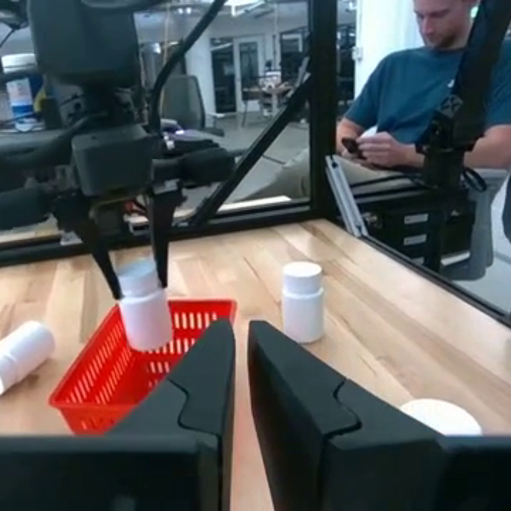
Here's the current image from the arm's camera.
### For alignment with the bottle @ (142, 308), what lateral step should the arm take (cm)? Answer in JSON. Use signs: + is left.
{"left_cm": 5.5}

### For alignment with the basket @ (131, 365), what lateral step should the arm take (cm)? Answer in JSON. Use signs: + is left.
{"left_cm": 7.2}

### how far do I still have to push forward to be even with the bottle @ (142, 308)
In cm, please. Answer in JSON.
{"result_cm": 22.9}

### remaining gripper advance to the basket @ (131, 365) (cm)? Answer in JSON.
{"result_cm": 26.1}

